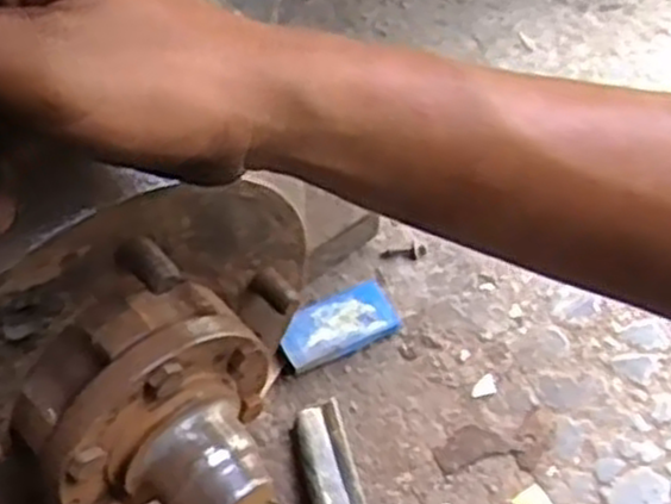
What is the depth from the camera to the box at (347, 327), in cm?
88.1
